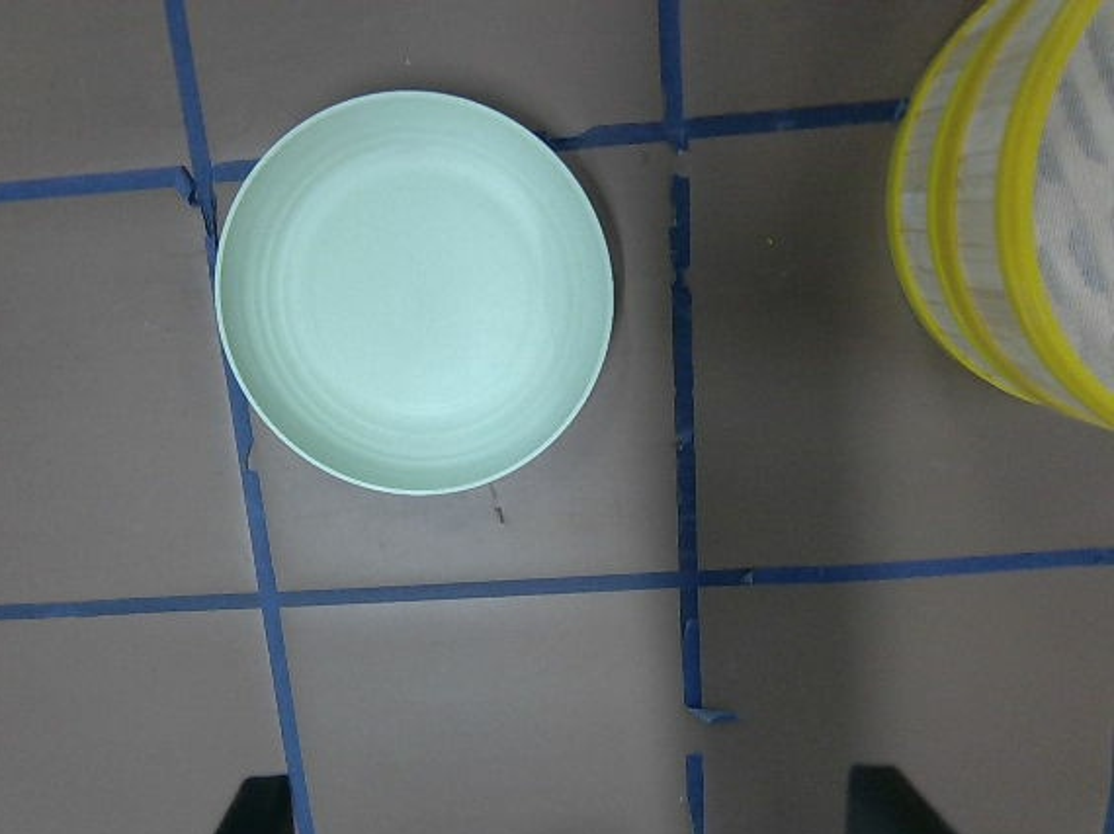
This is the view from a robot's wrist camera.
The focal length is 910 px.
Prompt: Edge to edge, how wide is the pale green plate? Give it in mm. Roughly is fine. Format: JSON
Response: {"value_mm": 198}

